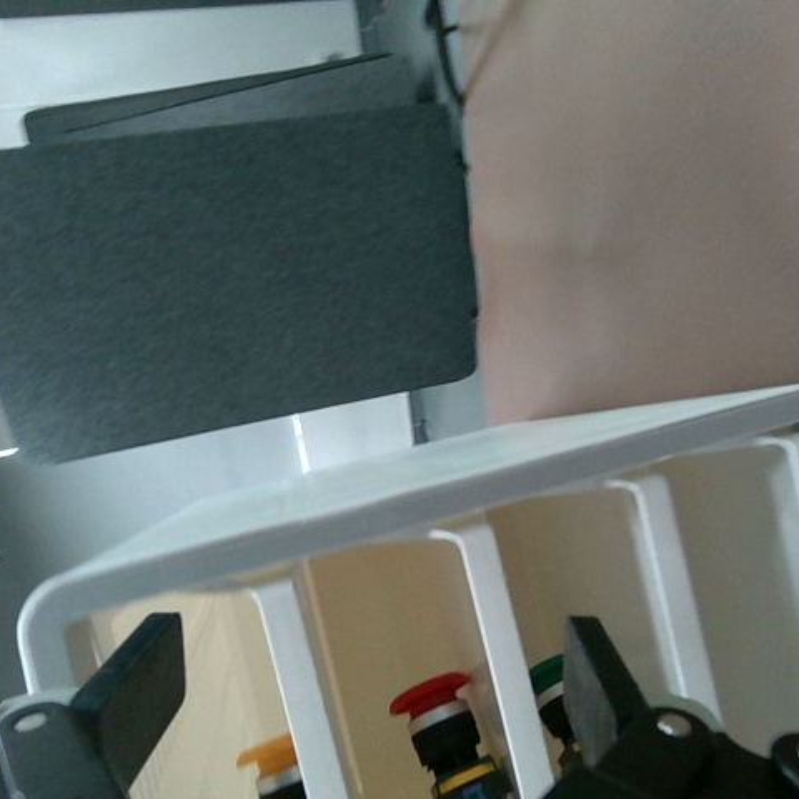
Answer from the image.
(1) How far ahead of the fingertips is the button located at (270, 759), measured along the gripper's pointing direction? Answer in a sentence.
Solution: The forward offset of the button located at (270, 759) from the gripper's fingertips along the approach axis is 0.085 m.
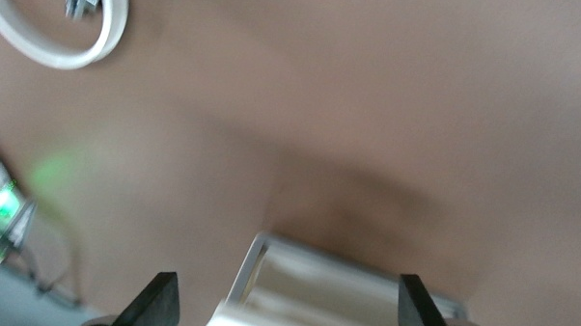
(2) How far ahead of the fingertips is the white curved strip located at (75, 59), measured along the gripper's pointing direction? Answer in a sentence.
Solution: The forward offset of the white curved strip located at (75, 59) from the gripper's fingertips along the approach axis is 0.242 m.
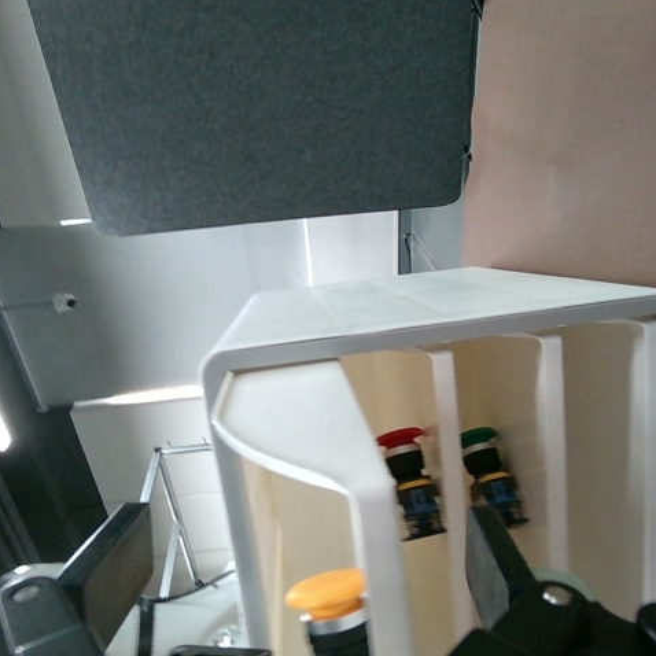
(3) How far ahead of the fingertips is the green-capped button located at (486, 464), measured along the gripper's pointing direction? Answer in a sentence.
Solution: The forward offset of the green-capped button located at (486, 464) from the gripper's fingertips along the approach axis is 0.265 m.
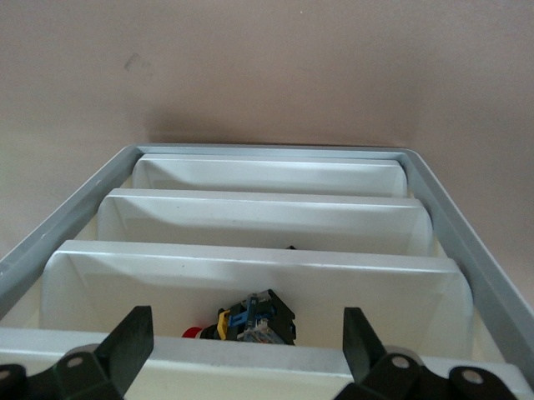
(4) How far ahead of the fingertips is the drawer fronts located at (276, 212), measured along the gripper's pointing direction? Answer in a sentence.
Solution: The forward offset of the drawer fronts located at (276, 212) from the gripper's fingertips along the approach axis is 0.104 m.
